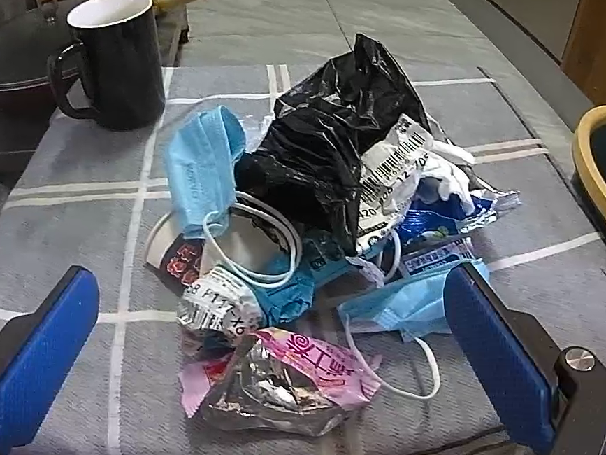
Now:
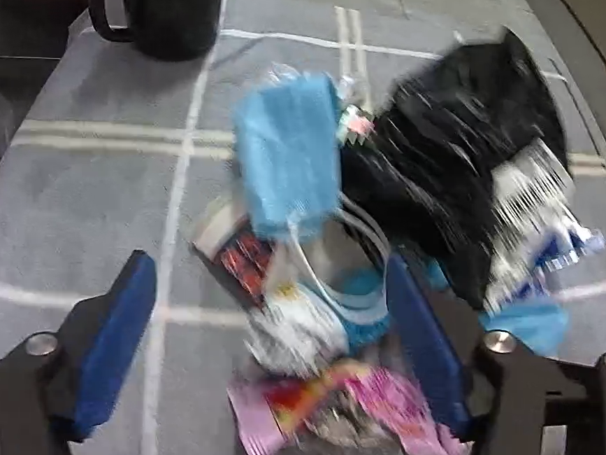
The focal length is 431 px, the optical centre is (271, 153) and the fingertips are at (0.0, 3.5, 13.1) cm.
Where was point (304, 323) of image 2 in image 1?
[215, 290]
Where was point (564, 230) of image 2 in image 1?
[458, 189]
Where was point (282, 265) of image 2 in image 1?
[206, 259]
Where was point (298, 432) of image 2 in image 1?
[226, 391]
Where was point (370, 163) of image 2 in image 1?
[260, 162]
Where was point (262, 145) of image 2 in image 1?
[183, 169]
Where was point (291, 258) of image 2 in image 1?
[209, 249]
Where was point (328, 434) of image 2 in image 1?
[250, 390]
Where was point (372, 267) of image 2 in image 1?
[285, 251]
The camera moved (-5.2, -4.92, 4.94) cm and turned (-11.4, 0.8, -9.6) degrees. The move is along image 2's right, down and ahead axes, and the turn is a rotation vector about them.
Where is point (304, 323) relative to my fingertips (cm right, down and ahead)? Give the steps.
Same point in image 1: (215, 290)
Lens distortion: small
With the camera's turn undone = (215, 290) rotated by (11.4, -0.8, 9.6) degrees = (197, 189)
Shift in y = 189 - 323 = -134 px
Pixels from centre = 189 - 153 = 36 px
Depth = (focal length * move down - pixels from centre * move ahead) / shift = (431 * (-4.92) - 36 * 4.94) / (-134) = (-2120.52 - 177.84) / (-134) = -2298.36 / (-134) = 17.2 cm
Right of the camera ~ 1.4 cm
Down from the camera ~ 7.2 cm
Offset = (right, down, depth) - fingertips = (1.4, 7.2, 17.2) - (0.0, 3.5, 13.1) = (1.4, 3.7, 4.1) cm
Would the fingertips close on that exact spot? no
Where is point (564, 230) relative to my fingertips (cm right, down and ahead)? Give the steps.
Same point in image 1: (458, 189)
Lens distortion: too large to triangulate
Estimated depth ~ 19.6 cm
Right of the camera ~ 16.3 cm
Down from the camera ~ 4.3 cm
Offset = (right, down, depth) - fingertips = (16.3, 4.3, 19.6) - (0.0, 3.5, 13.1) = (16.3, 0.8, 6.5) cm
Would the fingertips close on that exact spot? no
